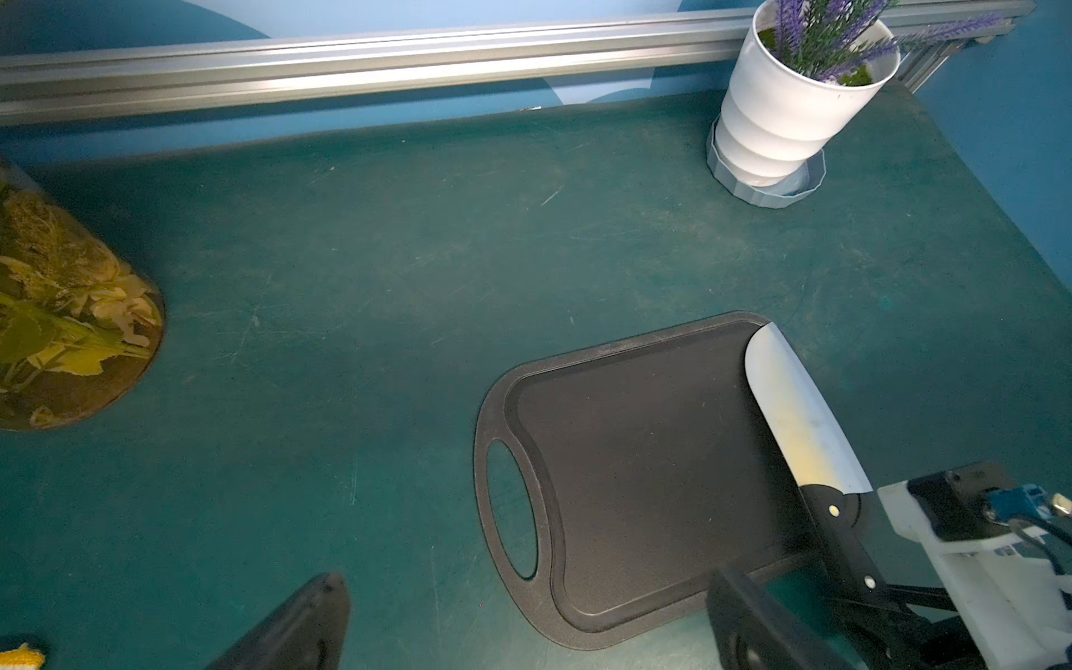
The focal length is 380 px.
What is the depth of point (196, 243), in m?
0.331
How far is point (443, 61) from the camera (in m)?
0.350
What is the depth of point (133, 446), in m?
0.273
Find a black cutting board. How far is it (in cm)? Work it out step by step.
Position in the image: (631, 426)
Endpoints: (482, 526), (779, 451)
Apparent size = √((779 - 482)² + (526 - 451)²) = 306 px
Physical size ≈ 24.9 cm
Distance = focal length × physical size / apparent size = 380 × 24.9 / 306 = 30.9 cm
